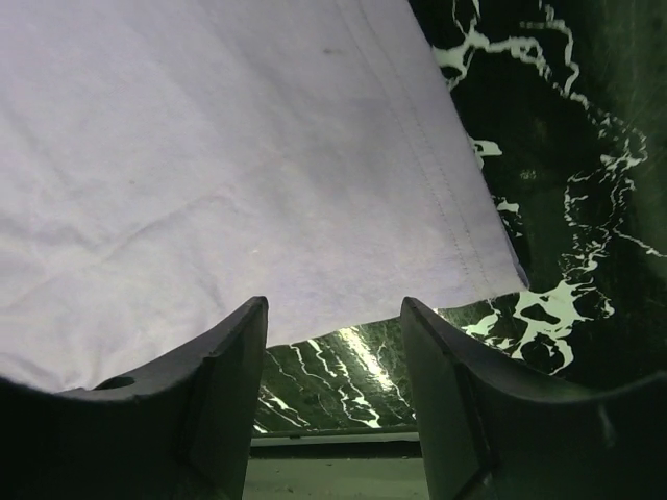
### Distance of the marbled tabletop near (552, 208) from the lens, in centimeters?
15.3 centimeters

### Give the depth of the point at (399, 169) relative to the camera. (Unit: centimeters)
15.7 centimeters

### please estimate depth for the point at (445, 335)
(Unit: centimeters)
10.5 centimeters

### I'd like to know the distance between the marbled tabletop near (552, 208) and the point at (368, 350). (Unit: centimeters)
12.7 centimeters

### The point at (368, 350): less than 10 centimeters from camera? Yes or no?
no

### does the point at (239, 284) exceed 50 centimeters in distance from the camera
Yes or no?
no

